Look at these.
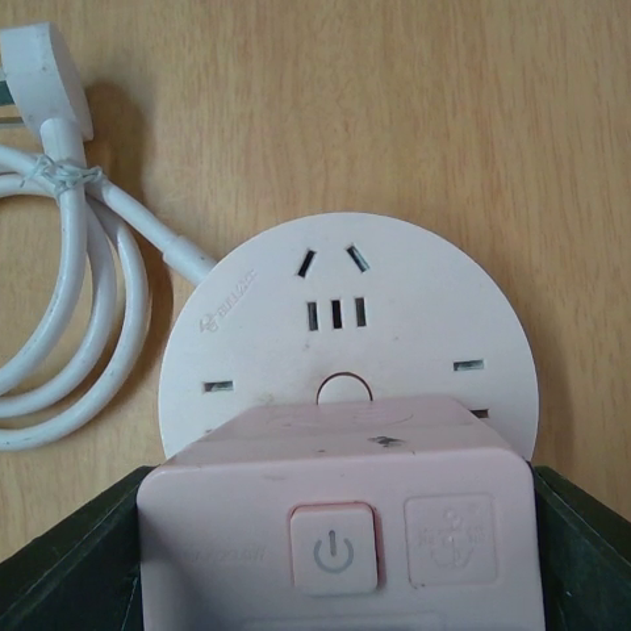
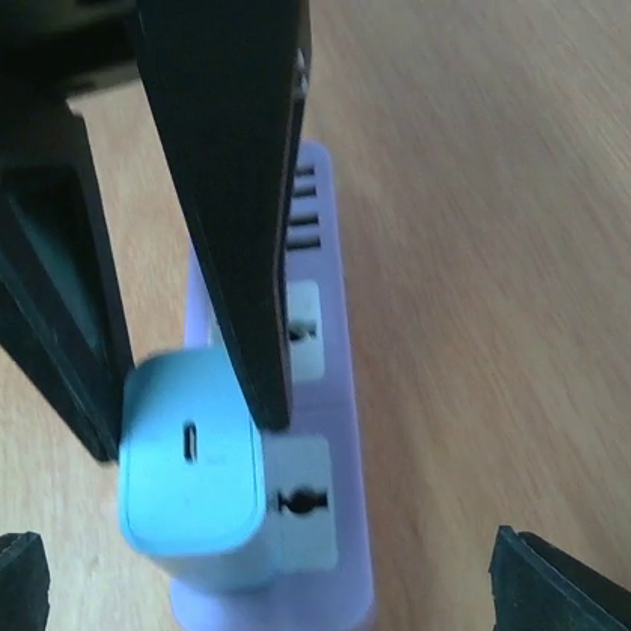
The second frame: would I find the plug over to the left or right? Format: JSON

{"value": "left"}

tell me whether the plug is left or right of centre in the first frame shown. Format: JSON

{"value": "left"}

